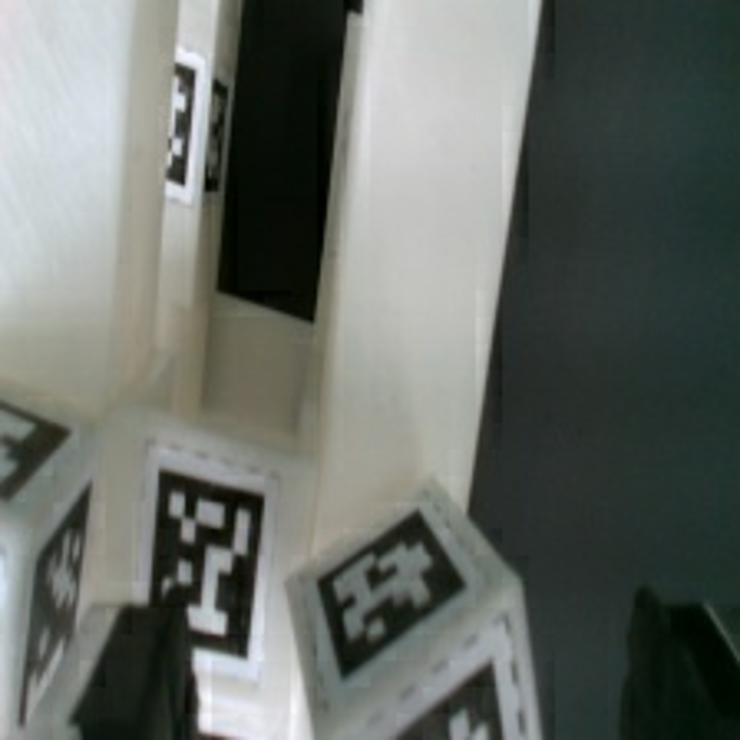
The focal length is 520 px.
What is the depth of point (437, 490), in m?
0.10
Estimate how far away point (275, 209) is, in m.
0.19
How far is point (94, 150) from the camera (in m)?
0.09
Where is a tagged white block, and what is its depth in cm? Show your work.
Position in the image: (411, 629)
Endpoints: (297, 635), (523, 607)
Apparent size = √((523 - 297)² + (635 - 607)²) = 228 px
True size ≈ 3.5 cm
Depth = focal length · true size / apparent size = 520 · 3.5 / 228 = 8.0 cm
